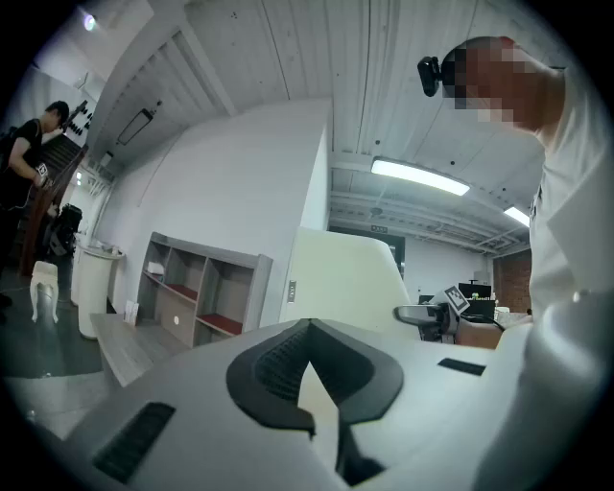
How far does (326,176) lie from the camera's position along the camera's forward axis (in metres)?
1.561

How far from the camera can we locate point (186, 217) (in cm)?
85.2

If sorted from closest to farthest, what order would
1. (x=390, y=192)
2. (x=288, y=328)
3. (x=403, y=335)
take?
(x=288, y=328) < (x=403, y=335) < (x=390, y=192)

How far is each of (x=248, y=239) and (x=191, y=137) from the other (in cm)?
181.6

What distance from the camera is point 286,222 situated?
2.383ft

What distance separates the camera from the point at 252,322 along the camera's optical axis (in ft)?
1.735

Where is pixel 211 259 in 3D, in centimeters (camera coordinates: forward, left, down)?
(60.5, 44.8, 7.2)

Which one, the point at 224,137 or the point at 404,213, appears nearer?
the point at 224,137

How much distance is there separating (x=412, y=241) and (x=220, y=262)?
4.214m

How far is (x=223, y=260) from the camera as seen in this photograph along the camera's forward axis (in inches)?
23.27

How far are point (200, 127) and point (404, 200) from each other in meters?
3.457

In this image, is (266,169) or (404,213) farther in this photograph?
(404,213)

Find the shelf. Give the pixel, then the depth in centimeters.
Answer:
(257, 289), 54.7 centimeters

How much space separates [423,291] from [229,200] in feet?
14.052

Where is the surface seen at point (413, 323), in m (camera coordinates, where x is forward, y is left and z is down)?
(0.208, -0.190, 0.143)

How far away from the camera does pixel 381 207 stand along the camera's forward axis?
8.509ft

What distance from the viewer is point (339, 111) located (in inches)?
47.78

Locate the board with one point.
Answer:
(341, 277)

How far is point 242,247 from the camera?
0.710 metres
